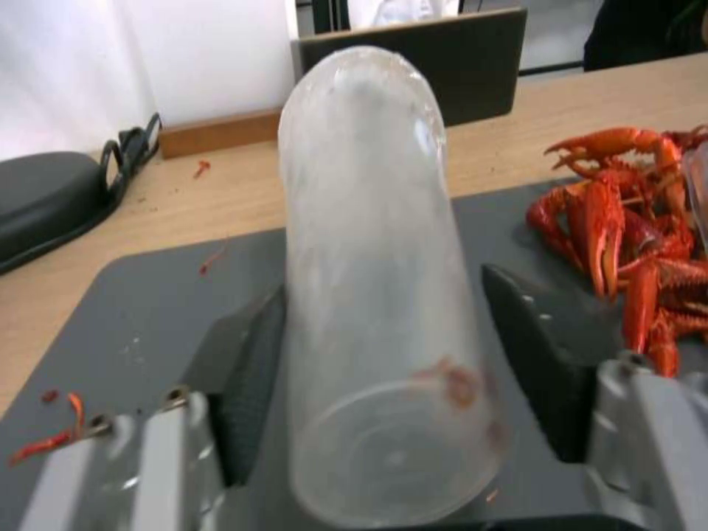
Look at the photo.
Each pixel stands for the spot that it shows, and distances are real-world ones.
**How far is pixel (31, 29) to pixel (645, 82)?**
around 68.5 cm

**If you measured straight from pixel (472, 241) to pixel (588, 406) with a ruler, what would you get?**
around 14.4 cm

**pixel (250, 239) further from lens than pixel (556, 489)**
yes

